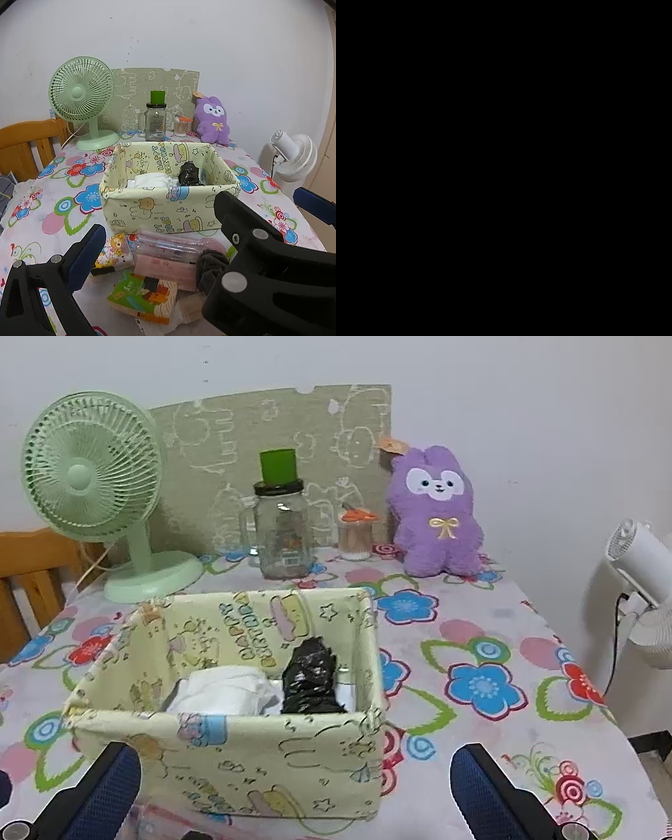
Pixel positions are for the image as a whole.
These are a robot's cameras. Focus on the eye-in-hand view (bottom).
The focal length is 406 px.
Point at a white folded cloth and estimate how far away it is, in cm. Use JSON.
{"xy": [225, 688], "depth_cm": 32.6}
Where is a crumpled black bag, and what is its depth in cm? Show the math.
Pixel: (309, 676)
Opposite edges: (282, 677), (336, 675)
Size in the image = √((336 - 282)² + (677 - 675)²) = 54 px
Actual size ≈ 4.3 cm
Depth = focal length · actual size / size in the image = 406 · 4.3 / 54 = 32.3 cm
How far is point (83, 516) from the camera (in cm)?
47.7
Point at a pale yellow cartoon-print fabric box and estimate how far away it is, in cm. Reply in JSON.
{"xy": [258, 763], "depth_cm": 22.2}
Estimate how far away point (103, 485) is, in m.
0.454
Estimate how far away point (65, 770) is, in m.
0.305
